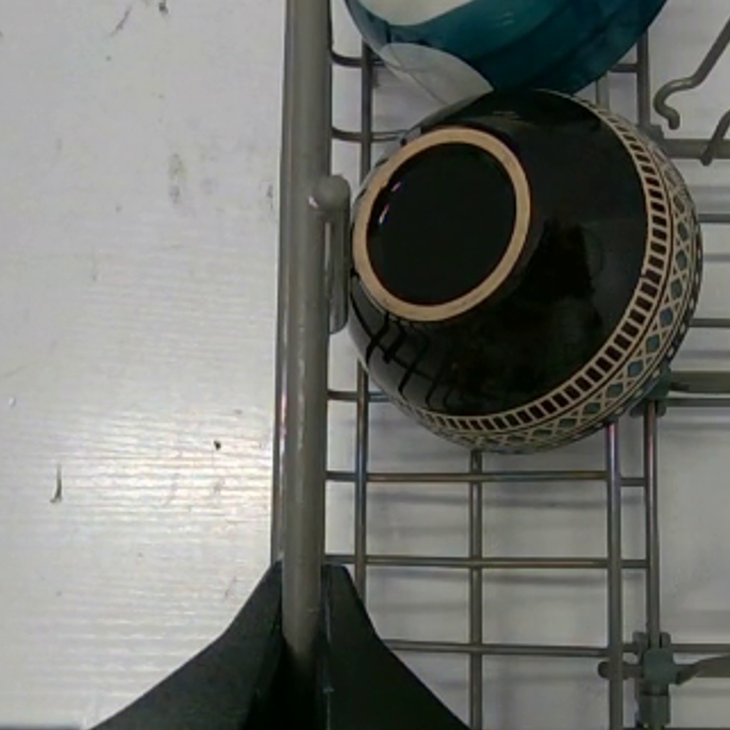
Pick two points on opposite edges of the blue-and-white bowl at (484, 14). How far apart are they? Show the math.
Physical size ≈ 8.7 cm
Endpoints: (349, 14), (658, 14)
Apparent size = 658 − 349 = 309 px
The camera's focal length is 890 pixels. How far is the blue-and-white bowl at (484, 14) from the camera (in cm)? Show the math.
Depth = focal length × physical size ÷ apparent size = 890 × 8.7 ÷ 309 = 25.1 cm
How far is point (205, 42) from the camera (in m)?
0.365
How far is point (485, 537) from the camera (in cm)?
34.6
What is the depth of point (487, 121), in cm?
24.2
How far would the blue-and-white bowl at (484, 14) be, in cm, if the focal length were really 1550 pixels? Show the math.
Depth = focal length × physical size ÷ apparent size = 1550 × 8.7 ÷ 309 = 43.6 cm
